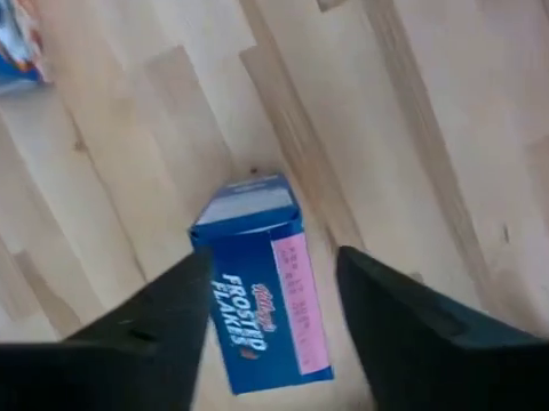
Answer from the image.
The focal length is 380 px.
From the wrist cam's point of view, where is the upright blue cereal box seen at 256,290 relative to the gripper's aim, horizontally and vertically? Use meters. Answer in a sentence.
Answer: The gripper is lined up with the upright blue cereal box seen at 256,290 once it moves 0.008 metres to the left and 0.021 metres down.
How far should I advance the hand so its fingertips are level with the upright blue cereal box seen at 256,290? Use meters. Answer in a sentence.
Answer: The forward offset of the upright blue cereal box seen at 256,290 from the gripper's fingertips along the gripper's pointing direction is 0.020 metres.
